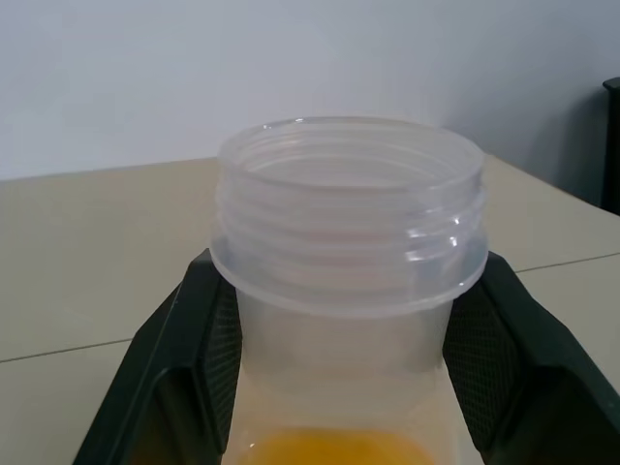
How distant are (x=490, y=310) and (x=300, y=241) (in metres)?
0.034

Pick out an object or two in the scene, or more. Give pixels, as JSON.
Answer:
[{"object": "larger clear flask", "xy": [349, 223]}]

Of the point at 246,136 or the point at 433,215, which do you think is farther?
the point at 246,136

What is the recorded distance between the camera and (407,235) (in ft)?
0.205

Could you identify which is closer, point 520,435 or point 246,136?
point 520,435

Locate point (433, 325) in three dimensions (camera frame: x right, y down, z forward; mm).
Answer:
(24, 17, 71)

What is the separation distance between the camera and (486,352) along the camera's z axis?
0.066m

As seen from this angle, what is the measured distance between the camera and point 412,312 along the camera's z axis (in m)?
0.065

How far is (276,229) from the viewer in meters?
0.062

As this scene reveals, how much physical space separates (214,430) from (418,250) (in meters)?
0.046

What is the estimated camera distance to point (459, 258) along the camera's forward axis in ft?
0.219

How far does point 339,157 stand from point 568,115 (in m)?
0.946

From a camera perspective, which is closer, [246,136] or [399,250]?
[399,250]

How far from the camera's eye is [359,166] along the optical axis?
0.260ft

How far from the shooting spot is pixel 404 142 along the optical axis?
0.264 feet

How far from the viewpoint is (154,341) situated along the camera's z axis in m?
0.060

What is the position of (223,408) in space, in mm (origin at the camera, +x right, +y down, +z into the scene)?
(-14, 31, 66)
